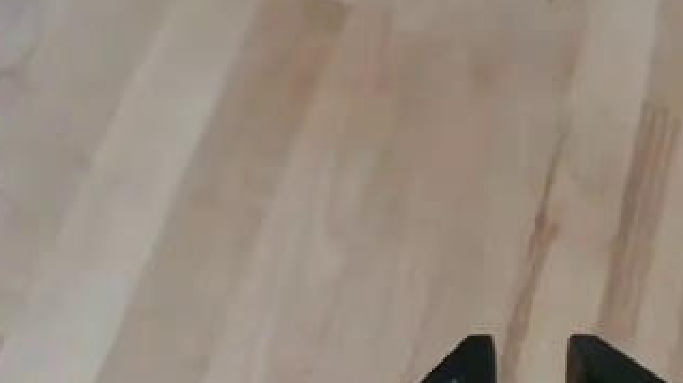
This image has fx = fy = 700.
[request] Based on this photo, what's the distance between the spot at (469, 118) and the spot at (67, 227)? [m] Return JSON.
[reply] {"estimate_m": 0.220}
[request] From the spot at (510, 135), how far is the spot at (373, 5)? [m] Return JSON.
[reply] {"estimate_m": 0.114}
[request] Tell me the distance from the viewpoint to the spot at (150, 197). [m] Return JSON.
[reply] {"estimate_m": 0.382}
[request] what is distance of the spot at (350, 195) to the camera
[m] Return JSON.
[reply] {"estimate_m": 0.384}
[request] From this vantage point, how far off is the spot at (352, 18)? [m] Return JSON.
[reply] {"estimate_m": 0.423}
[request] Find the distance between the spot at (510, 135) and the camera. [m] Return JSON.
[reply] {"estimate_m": 0.398}
